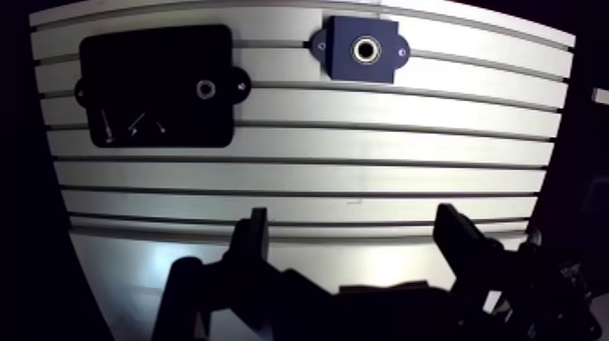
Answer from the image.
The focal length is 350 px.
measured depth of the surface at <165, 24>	37 centimetres
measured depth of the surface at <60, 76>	39 centimetres
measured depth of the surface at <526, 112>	42 centimetres
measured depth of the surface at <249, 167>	46 centimetres
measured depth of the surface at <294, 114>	43 centimetres
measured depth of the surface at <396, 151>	45 centimetres
